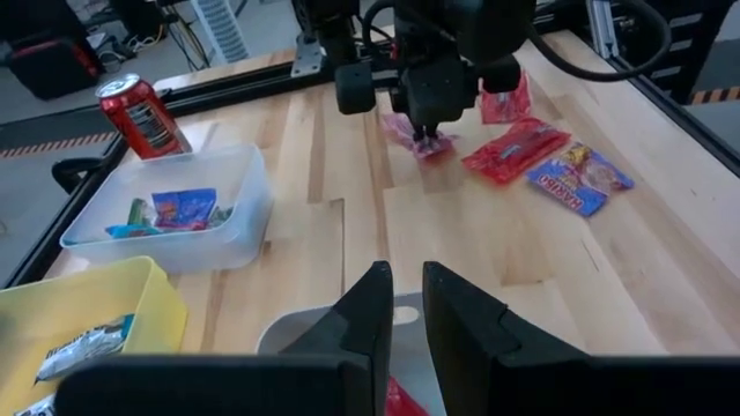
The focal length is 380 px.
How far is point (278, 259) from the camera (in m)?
0.376
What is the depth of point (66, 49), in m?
3.166
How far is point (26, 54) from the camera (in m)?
3.116
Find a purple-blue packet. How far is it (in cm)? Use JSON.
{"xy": [579, 177], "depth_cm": 36.2}
